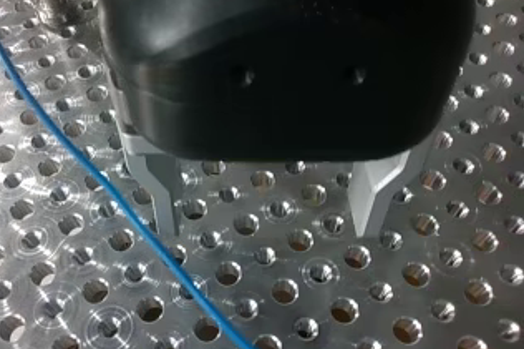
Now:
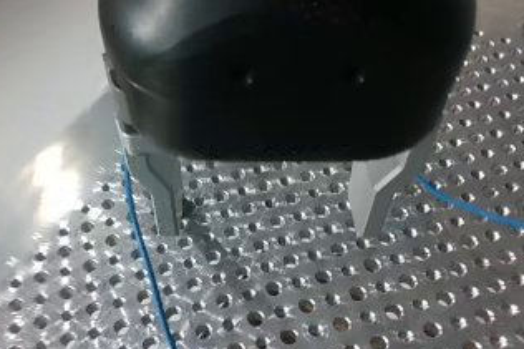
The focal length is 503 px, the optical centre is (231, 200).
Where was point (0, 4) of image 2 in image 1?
out of view
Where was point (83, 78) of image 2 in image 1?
out of view
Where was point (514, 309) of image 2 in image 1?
[481, 59]
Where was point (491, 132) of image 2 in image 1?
out of view
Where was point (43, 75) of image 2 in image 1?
out of view
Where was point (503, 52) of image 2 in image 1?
out of view
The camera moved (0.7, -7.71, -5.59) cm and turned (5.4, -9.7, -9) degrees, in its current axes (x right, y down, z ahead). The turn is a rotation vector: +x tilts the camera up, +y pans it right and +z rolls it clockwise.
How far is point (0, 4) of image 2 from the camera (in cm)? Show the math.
In image 1: out of view, so can't triangulate
Estimated depth ≈ 48.0 cm
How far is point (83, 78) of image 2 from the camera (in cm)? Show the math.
In image 1: out of view, so can't triangulate
Estimated depth ≈ 40.8 cm
